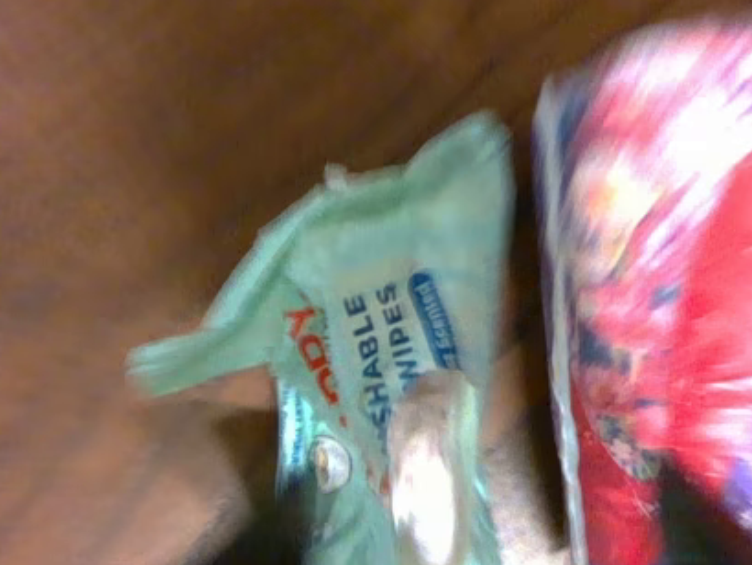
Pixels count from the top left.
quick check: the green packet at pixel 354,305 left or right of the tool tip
left
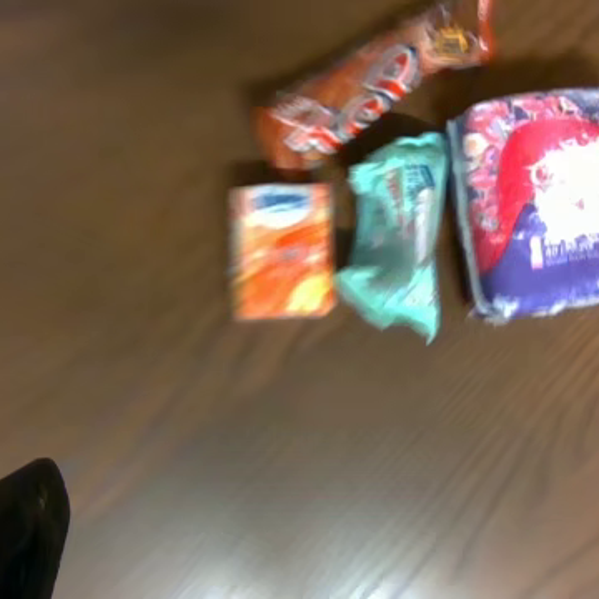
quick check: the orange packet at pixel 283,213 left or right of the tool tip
left
